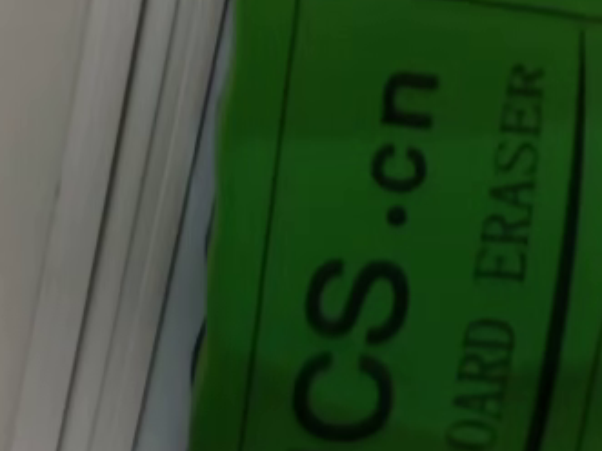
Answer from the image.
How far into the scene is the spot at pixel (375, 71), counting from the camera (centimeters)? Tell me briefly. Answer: In camera coordinates, the spot at pixel (375, 71) has a depth of 13.4 centimeters.
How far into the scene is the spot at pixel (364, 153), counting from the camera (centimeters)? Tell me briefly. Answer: The z-distance from the camera to the spot at pixel (364, 153) is 13.5 centimeters.
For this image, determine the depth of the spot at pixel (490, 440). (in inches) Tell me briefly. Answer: In camera coordinates, the spot at pixel (490, 440) has a depth of 5.7 inches.
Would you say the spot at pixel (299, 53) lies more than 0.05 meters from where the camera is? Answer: yes
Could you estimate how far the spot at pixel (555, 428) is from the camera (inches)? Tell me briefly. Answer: From where the picture was taken, the spot at pixel (555, 428) is about 5.7 inches away.
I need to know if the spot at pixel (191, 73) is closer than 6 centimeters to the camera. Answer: no
